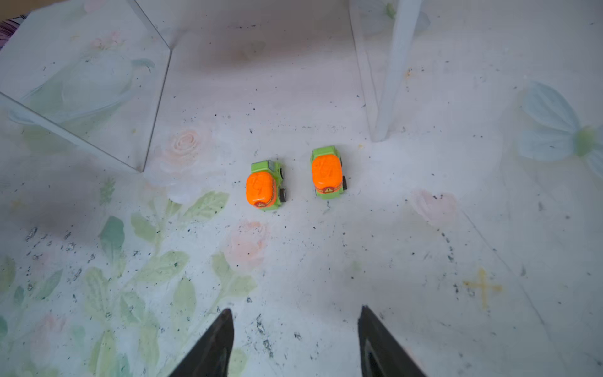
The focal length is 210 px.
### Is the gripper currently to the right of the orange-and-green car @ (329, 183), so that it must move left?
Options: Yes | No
No

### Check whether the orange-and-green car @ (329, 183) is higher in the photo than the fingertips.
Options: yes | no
yes

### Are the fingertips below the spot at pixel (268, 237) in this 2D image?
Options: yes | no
yes

